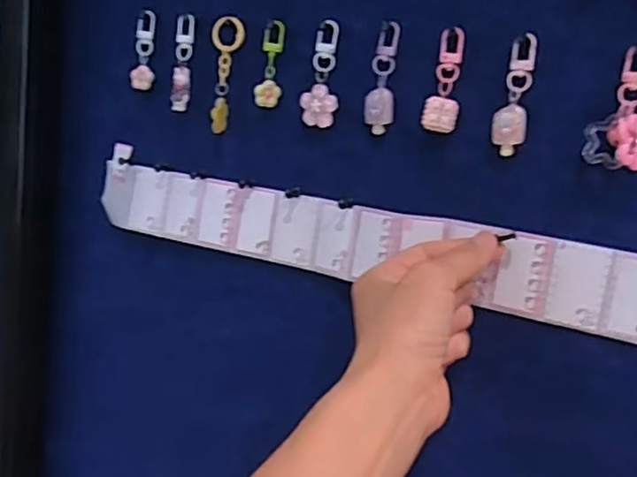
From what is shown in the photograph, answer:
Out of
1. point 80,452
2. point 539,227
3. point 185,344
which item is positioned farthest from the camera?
point 80,452

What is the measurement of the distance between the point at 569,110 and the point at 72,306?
43.4 centimetres

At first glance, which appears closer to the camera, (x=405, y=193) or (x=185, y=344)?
(x=405, y=193)

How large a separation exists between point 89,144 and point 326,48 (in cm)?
23.0

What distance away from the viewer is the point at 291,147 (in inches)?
17.60

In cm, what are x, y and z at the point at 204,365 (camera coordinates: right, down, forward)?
(-8.9, 9.9, 50.0)

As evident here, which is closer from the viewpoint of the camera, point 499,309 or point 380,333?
point 380,333

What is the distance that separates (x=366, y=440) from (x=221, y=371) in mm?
222

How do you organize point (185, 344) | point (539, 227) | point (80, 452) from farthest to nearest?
point (80, 452) > point (185, 344) > point (539, 227)

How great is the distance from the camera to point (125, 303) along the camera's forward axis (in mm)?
534

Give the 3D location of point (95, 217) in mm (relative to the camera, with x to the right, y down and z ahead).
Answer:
(-187, -17, 537)

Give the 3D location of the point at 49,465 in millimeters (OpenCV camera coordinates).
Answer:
(-246, 208, 583)

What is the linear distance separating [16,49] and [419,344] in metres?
0.388

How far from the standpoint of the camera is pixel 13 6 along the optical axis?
19.30 inches

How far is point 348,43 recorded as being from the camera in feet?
1.364

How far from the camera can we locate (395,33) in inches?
15.75

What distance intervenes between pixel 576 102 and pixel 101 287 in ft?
1.302

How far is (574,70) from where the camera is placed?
361 mm

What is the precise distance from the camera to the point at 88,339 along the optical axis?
0.557 metres

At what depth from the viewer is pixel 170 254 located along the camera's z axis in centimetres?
50.8

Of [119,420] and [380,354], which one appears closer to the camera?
[380,354]

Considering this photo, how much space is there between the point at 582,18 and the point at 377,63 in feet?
0.400

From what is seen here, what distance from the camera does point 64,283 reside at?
562 mm
